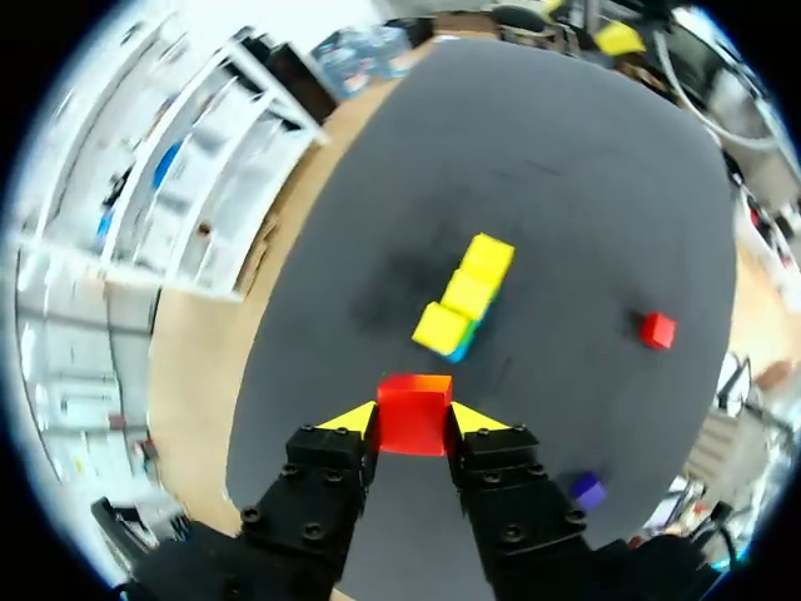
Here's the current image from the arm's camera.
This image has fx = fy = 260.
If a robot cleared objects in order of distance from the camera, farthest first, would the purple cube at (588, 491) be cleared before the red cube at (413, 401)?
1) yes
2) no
1) yes
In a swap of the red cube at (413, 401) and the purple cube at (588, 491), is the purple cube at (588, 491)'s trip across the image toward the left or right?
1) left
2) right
1) left
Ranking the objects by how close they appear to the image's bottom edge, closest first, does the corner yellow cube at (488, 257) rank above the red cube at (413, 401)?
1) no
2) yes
1) no
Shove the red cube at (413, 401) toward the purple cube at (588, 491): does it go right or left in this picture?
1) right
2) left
1) right
